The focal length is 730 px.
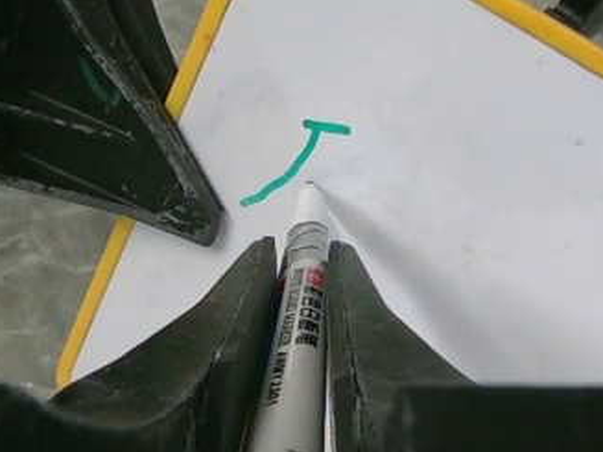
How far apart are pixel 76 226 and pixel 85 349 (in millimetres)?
101

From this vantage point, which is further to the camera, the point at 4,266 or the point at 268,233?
the point at 4,266

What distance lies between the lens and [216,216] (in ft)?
0.72

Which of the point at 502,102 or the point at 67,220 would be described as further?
the point at 67,220

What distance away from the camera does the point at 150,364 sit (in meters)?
0.09

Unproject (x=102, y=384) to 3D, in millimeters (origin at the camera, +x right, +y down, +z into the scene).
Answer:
(-22, 17, 81)

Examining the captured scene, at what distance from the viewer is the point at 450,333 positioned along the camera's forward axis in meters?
0.21

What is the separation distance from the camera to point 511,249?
0.638 ft

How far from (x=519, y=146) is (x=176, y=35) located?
8.25 inches

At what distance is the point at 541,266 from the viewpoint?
0.633 ft

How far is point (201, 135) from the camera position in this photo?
21.6 centimetres

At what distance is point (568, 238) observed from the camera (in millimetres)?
188

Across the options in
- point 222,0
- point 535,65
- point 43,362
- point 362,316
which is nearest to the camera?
point 362,316

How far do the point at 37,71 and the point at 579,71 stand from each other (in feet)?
0.50

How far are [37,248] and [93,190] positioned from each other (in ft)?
0.47

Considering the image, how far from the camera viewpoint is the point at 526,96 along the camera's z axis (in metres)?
0.18

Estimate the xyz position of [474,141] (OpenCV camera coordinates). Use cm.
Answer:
(4.6, -2.2, 18.9)

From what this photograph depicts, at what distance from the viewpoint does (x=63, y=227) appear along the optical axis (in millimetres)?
348

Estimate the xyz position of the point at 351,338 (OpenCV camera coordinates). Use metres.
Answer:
(0.007, 0.015, 0.096)

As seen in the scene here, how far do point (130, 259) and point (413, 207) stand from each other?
3.87 inches

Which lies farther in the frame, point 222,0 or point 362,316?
point 222,0

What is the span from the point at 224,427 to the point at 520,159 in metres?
0.13

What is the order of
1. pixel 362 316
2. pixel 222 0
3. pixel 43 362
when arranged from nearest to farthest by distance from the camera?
pixel 362 316 → pixel 222 0 → pixel 43 362
